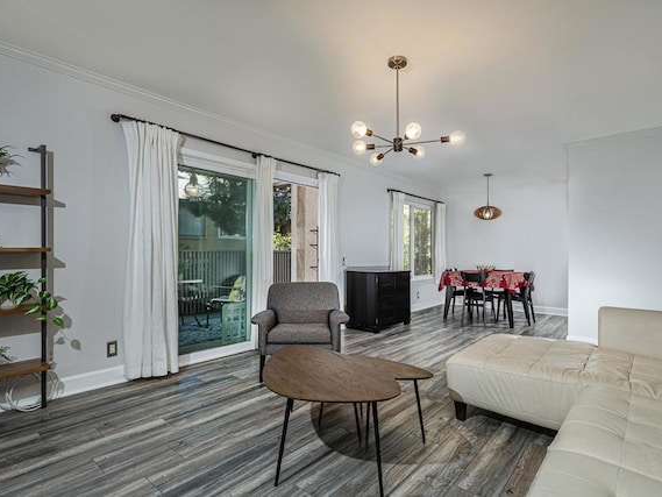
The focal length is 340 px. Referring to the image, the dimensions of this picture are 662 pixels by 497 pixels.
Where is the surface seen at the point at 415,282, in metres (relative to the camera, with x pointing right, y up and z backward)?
(1.78, -0.70, -7.10)

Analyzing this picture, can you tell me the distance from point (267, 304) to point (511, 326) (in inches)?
155

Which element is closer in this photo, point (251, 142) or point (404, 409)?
point (404, 409)

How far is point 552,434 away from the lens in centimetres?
220

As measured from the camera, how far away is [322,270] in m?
5.05

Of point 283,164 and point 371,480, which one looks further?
point 283,164

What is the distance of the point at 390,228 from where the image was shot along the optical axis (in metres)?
6.39

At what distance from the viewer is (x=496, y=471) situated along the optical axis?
1.83 m

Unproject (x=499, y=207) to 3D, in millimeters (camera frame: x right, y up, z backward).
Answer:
(3690, 889, -7362)

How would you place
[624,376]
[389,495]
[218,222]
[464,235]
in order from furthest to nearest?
[464,235] → [218,222] → [624,376] → [389,495]

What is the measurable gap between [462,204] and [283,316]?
19.1ft

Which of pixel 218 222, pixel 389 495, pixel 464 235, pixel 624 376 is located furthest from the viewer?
pixel 464 235

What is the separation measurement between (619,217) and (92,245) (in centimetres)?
583

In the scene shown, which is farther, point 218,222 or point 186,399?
point 218,222

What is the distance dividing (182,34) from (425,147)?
11.0 feet

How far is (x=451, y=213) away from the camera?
26.5ft

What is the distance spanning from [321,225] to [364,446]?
11.1ft

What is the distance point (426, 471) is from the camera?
184 centimetres

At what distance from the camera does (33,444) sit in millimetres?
2236

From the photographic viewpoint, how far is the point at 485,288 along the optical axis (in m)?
5.75

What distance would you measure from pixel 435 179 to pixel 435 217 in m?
1.05

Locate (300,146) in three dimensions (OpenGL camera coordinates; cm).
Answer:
(-41, 142, -479)

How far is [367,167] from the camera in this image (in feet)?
19.3
